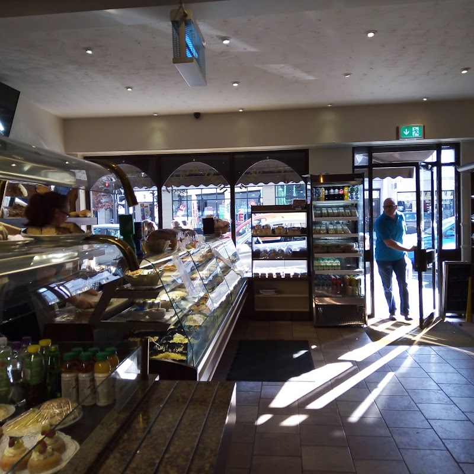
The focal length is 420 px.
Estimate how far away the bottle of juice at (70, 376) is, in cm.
197.9
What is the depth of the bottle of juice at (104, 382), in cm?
189.5
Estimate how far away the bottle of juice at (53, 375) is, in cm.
206.1
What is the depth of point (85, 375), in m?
1.979
